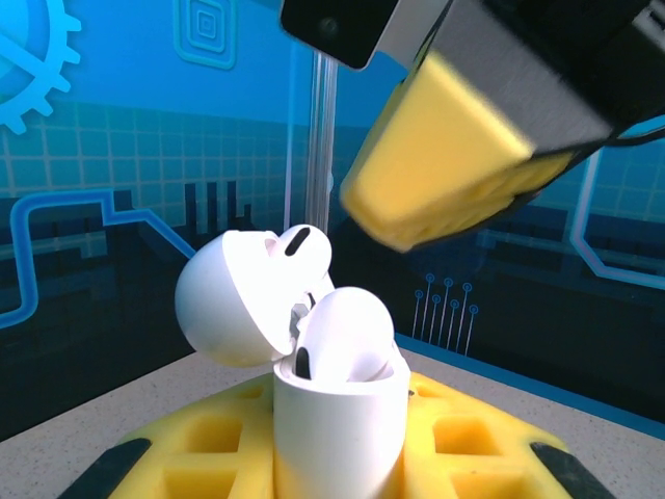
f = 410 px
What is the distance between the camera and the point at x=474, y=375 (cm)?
Around 69.2 centimeters.

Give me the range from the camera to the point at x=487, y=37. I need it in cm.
Roughly 10.8 centimeters.

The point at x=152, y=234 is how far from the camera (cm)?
The depth is 60.5 centimeters.

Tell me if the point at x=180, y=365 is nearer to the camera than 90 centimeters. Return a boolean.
True

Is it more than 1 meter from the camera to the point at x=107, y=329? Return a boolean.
False

